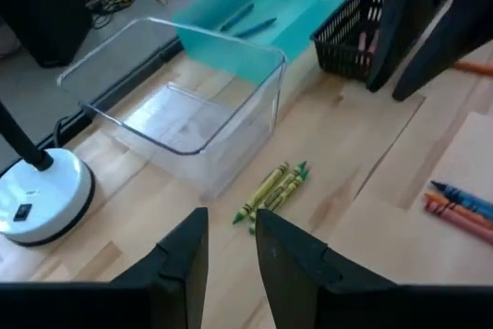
[request] Looking at this image, would you say the orange crayon at pixel (434, 197) sits more than 40 centimeters from the gripper's fingertips in a direct line?
A. No B. Yes
[reply] A.
[request] Seen in this image, does the gripper lie left or right of the red crayon at pixel (450, 216)?
A. right B. left
[reply] B.
[request] which way should the gripper go, right or left, to give the longer blue crayon at pixel (456, 195) more room?
A. left B. right
[reply] A.
